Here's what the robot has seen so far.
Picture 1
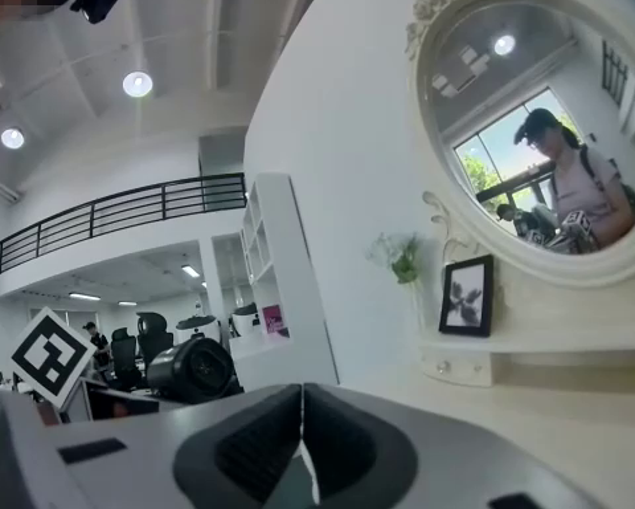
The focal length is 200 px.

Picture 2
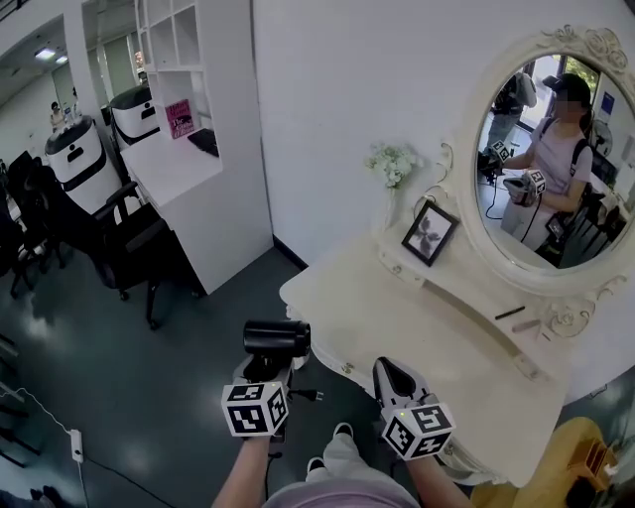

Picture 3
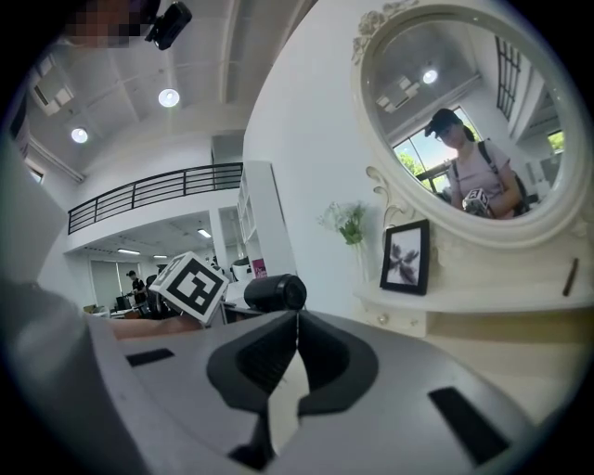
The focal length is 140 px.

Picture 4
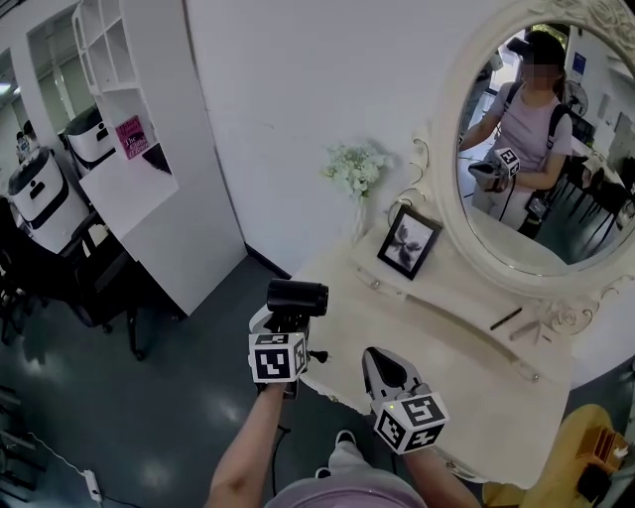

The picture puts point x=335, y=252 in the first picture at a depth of 1020 mm.
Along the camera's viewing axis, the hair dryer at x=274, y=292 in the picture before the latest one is 217 mm out.
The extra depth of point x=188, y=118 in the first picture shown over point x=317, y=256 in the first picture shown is 2344 mm.
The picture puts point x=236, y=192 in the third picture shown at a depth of 3255 mm.
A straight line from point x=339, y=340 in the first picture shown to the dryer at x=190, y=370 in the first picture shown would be 1054 mm long.
